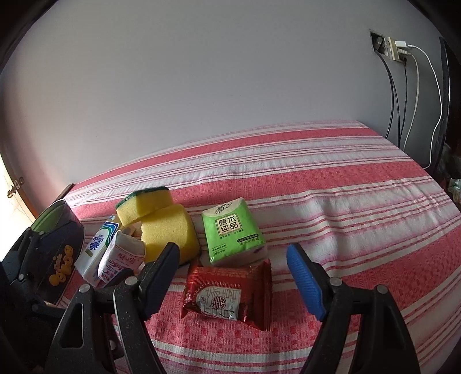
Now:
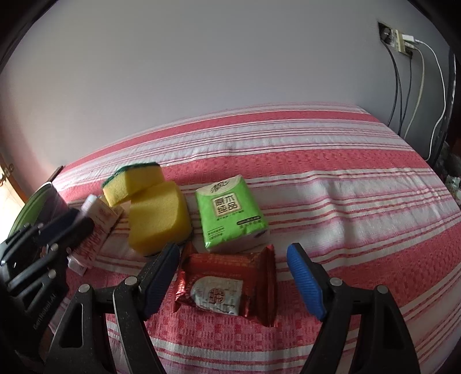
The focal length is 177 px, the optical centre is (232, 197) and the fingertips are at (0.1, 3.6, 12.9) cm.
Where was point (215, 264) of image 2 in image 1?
[218, 276]
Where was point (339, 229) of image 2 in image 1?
[332, 243]
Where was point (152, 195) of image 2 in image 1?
[162, 216]
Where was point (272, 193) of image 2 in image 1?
[271, 212]
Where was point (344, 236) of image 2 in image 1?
[337, 249]
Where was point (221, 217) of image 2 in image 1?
[224, 236]
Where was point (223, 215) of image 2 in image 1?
[225, 234]
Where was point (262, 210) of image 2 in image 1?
[261, 229]
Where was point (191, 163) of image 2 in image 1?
[198, 186]
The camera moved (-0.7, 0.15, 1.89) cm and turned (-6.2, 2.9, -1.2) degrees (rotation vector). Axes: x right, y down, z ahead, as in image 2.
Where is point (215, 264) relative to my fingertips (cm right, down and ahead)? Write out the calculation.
In image 1: (218, 276)
Lens distortion: too large to triangulate
Depth ≈ 10.4 cm
Right of the camera ≈ -1.0 cm
Down from the camera ≈ 4.1 cm
From the fingertips = (right, down, depth) − fingertips = (-1.0, 4.1, 10.4) − (0.1, 3.6, 12.9) = (-1.1, 0.5, -2.5) cm
Between the fingers? maybe
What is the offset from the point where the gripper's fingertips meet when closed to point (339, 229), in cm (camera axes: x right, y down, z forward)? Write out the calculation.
In image 1: (332, 243)
Lens distortion: large, but it has little effect on this depth
With the camera's turn undone = (332, 243) rotated by (6.2, -2.9, 1.2) degrees = (318, 224)
Shift in x = 318 − 339 = -21 px
Pixels from centre = 318 − 232 = 86 px
Depth = (focal length × move right − pixels from centre × move ahead) ÷ shift = (177 × (-0.7) − 86 × 1.89) ÷ (-21) = (-123.9 − 162.54) ÷ (-21) = -286.44 ÷ (-21) = 13.6 cm
Right of the camera ≈ 9.5 cm
Down from the camera ≈ 2.9 cm
From the fingertips = (right, down, depth) − fingertips = (9.5, 2.9, 13.6) − (0.1, 3.6, 12.9) = (9.4, -0.7, 0.7) cm
Between the fingers? no
